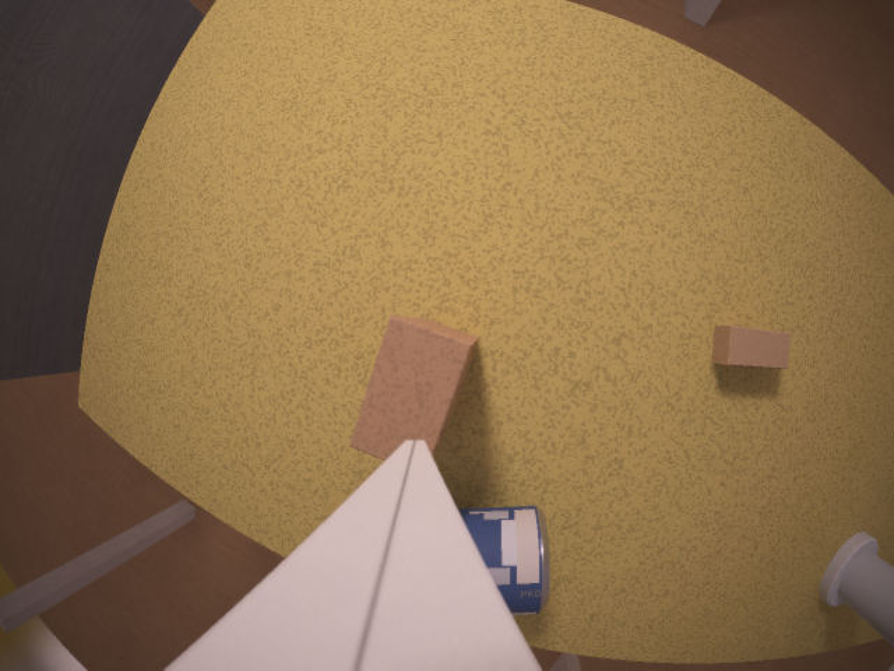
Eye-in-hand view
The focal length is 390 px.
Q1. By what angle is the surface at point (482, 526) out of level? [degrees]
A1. 72

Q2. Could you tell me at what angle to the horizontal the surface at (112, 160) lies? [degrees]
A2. 90

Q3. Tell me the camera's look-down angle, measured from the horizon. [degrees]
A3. 83

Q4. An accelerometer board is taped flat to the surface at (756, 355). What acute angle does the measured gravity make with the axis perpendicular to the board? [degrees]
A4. 0

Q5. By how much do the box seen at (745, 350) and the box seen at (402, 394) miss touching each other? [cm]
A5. 17.2

